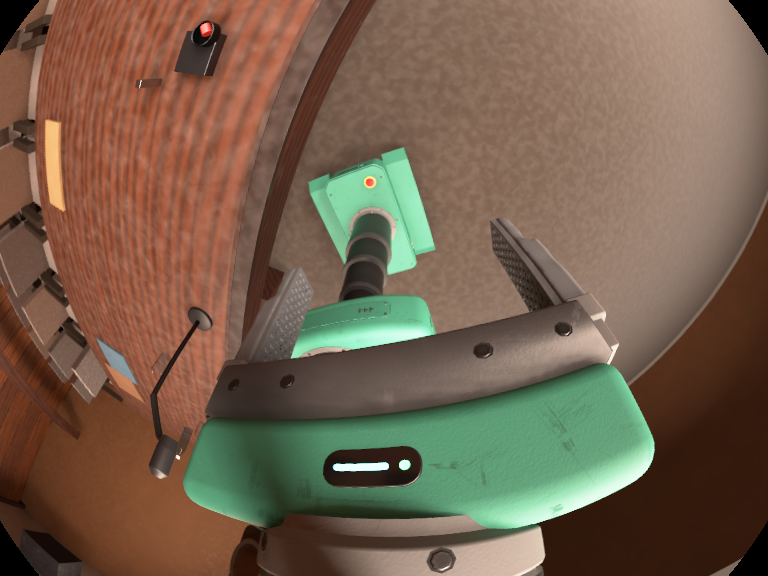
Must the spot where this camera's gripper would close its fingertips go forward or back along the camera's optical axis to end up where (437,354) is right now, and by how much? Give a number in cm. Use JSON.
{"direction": "back", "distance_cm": 9.1}

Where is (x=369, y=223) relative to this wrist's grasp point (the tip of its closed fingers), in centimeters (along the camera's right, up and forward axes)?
(-6.0, 21.9, 82.2)

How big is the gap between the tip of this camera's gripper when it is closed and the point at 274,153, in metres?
0.464

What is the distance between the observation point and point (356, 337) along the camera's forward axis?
0.433 m

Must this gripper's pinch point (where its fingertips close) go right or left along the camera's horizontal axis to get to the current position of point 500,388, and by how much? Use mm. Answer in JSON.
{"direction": "right", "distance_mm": 17}

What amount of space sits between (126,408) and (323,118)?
4.365 metres

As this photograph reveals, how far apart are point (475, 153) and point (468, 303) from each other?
0.917m

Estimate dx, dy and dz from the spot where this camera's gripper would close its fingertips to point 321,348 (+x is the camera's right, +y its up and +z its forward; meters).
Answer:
(-0.114, -0.121, 0.299)

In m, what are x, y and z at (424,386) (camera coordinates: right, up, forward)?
(0.009, -0.021, 0.055)

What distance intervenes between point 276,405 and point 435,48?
134.2 centimetres

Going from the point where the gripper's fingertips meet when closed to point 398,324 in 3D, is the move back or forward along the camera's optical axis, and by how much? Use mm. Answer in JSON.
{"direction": "forward", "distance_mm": 277}

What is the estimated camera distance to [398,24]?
0.770m

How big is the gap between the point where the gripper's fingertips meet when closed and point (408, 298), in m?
0.333

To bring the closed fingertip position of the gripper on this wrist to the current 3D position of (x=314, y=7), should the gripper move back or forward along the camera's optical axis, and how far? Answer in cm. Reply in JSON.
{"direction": "forward", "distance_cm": 13.9}

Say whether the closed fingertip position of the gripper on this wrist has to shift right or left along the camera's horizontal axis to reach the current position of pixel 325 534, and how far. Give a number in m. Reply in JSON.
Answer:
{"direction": "left", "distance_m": 0.016}

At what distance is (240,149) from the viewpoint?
1.514 feet

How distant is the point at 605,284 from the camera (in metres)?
1.527

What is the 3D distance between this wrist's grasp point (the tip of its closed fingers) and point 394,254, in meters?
1.058

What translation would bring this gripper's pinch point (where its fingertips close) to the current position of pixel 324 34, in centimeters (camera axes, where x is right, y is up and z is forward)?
(-11.4, 43.8, 17.5)

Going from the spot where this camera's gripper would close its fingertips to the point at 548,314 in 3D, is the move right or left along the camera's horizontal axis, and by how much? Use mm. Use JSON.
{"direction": "right", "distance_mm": 34}
